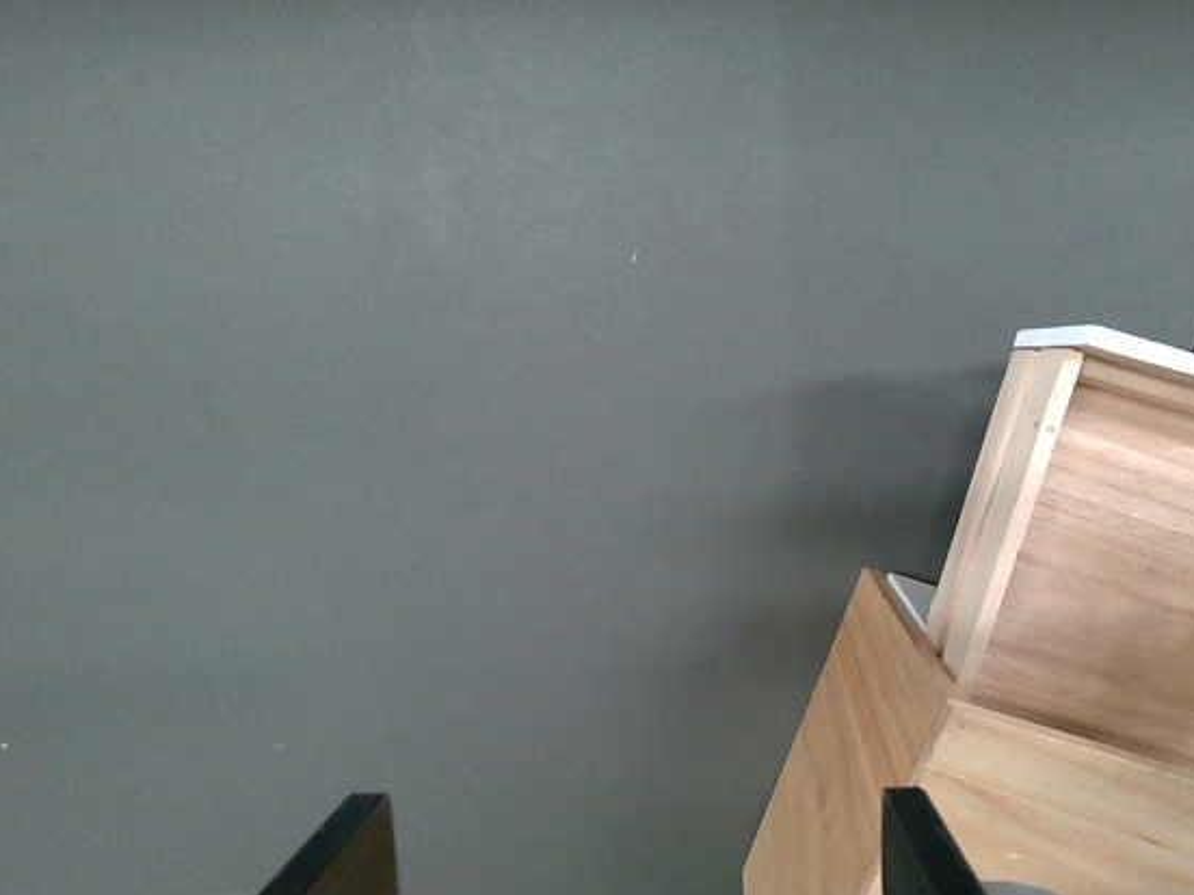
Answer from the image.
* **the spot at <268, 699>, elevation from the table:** 0.0 cm
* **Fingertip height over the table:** 40.4 cm
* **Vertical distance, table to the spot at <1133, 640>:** 11.5 cm
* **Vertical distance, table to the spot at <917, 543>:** 0.0 cm
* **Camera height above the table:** 54.7 cm
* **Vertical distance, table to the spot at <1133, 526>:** 11.2 cm
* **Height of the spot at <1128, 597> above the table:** 11.4 cm
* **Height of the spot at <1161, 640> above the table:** 11.5 cm
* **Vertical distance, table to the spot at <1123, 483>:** 11.1 cm
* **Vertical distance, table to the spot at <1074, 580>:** 11.4 cm
